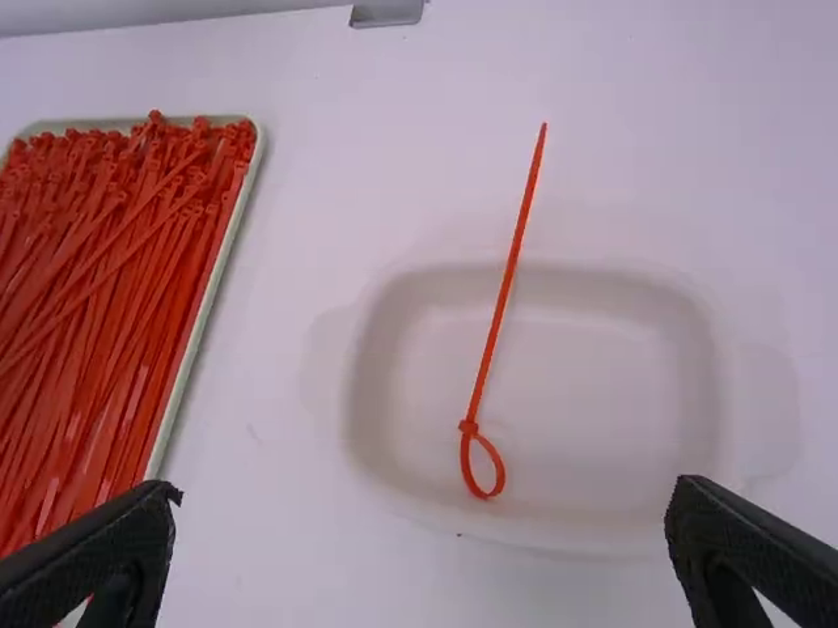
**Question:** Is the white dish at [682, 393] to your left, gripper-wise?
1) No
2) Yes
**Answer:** 1

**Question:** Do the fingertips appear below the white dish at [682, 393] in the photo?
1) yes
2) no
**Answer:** 1

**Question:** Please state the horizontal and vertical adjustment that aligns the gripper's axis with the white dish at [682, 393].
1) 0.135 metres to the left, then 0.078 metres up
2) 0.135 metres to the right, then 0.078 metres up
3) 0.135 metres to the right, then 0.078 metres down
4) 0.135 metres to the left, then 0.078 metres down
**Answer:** 3

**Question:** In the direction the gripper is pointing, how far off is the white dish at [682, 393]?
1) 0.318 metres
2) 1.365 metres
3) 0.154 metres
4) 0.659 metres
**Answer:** 3

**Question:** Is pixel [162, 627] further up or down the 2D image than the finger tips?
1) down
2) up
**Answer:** 1

